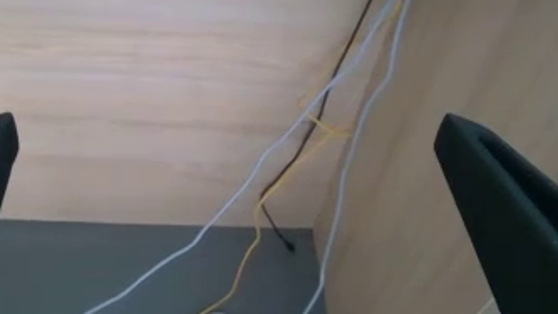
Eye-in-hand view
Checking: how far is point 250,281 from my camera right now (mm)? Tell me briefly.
Maybe 1231 mm.
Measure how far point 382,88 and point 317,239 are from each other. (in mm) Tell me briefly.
446 mm or so.
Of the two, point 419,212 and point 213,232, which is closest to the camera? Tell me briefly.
That would be point 419,212.
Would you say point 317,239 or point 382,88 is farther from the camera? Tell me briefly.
Point 317,239 is the farther one.
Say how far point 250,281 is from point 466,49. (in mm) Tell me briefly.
Straight line: 688 mm.
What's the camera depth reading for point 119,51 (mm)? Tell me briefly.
943 mm from the camera.
